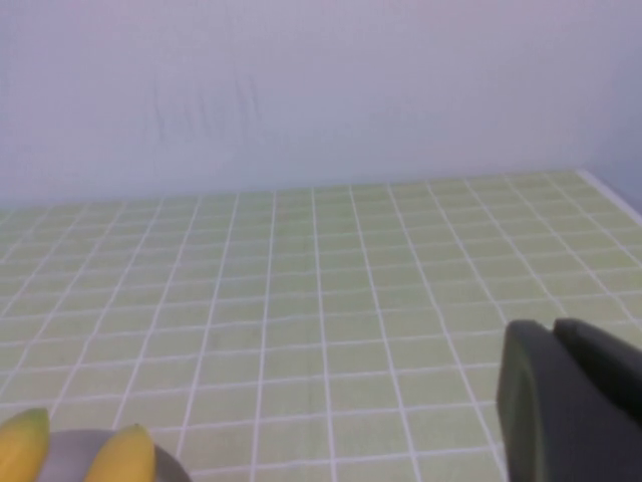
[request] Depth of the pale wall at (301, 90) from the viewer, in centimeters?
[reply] 69.2 centimeters
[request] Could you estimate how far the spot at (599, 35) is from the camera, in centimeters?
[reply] 67.1 centimeters
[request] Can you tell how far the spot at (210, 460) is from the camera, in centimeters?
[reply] 37.7 centimeters
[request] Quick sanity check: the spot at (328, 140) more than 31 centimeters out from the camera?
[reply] yes
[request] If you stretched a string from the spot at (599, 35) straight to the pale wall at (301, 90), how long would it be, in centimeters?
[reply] 33.1 centimeters
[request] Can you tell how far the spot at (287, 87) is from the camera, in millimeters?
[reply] 691 millimeters
